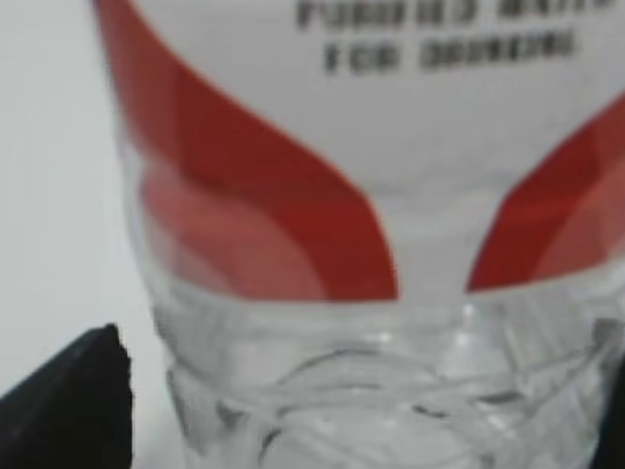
straight-line distance pixel 60,376 to pixel 153,332 (cm) ... 11.3
straight-line distance pixel 12,413 to pixel 136,303 (cm) ... 13.1
straight-line distance pixel 10,215 to pixel 105,350 (cm) ... 16.1
pixel 60,376-pixel 153,332 closer to camera ... pixel 60,376
